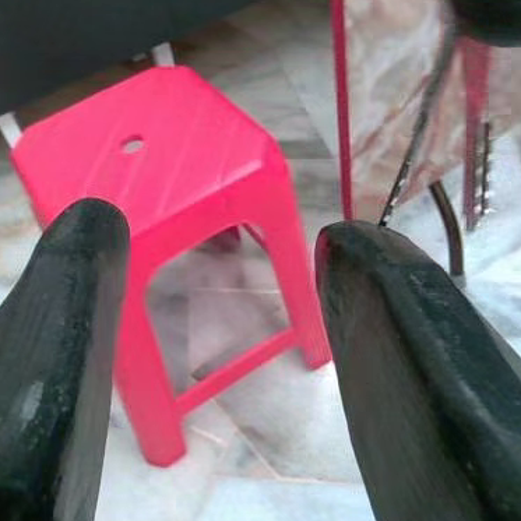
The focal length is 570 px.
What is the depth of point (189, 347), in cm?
97.4
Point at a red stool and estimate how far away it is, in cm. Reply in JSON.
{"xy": [148, 148], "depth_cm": 66.3}
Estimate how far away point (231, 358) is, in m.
0.94
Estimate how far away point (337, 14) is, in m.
0.56
